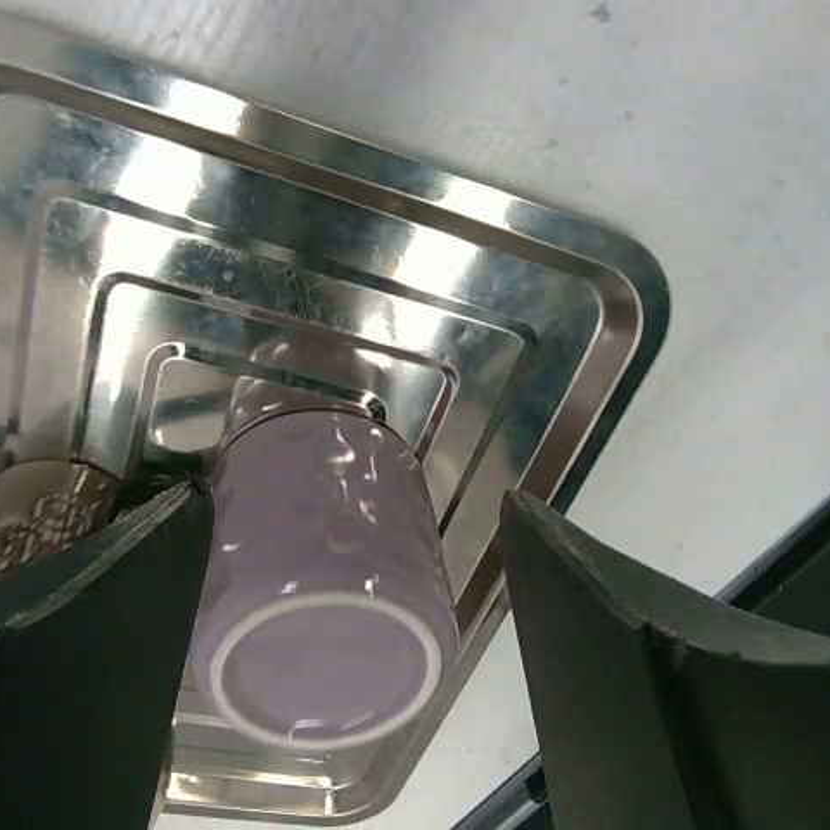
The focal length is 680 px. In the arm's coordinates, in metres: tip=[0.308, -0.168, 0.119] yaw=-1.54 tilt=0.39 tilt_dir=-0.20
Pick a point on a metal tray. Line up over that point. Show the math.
Metal tray: pixel (120, 241)
Going straight down, the gripper lands at: (338, 323)
Gap right in the image ~ -0.071 m
Gap up in the image ~ 0.032 m
Image right, in the arm's axes = (cos(yaw), sin(yaw)) = (cos(-1.54), sin(-1.54)) = (0.031, -1.000)
Image up, in the arm's axes = (-sin(yaw), cos(yaw)) = (1.000, 0.031)
Move = gap right * image right + gap up * image up = -0.071 * (0.031, -1.000) + 0.032 * (1.000, 0.031) = (0.030, 0.072) m
Target = tip + move = (0.308, -0.168) + (0.030, 0.072) = (0.338, -0.096) m
Length of the move = sqrt(0.030**2 + 0.072**2) = 0.078 m
Already lined up (within 0.02 m)? 0.078 >= 0.02, so no
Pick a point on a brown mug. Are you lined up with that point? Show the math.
Brown mug: pixel (38, 505)
Going straight down, the gripper lands at: (338, 323)
Gap right in the image ~ -0.109 m
Gap up in the image ~ -0.054 m
Image right, in the arm's axes = (cos(yaw), sin(yaw)) = (cos(-1.54), sin(-1.54)) = (0.031, -1.000)
Image up, in the arm's axes = (-sin(yaw), cos(yaw)) = (1.000, 0.031)
Move = gap right * image right + gap up * image up = -0.109 * (0.031, -1.000) + (-0.054) * (1.000, 0.031) = (-0.057, 0.107) m
Target = tip + move = (0.308, -0.168) + (-0.057, 0.107) = (0.251, -0.061) m
Length of the move = sqrt((-0.057)**2 + 0.107**2) = 0.121 m
Lined up (within 0.02 m)? 0.121 >= 0.02, so no
